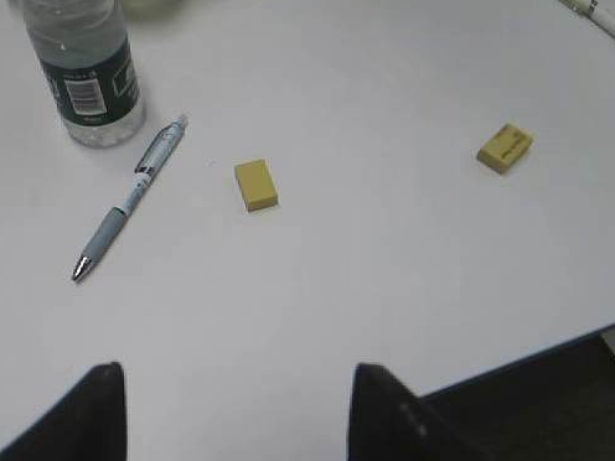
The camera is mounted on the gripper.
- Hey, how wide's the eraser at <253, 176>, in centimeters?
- about 2 cm
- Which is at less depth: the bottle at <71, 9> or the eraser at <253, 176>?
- the bottle
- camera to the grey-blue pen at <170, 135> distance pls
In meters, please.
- about 0.43 m
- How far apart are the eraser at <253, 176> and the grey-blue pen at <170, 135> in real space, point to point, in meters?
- about 0.07 m
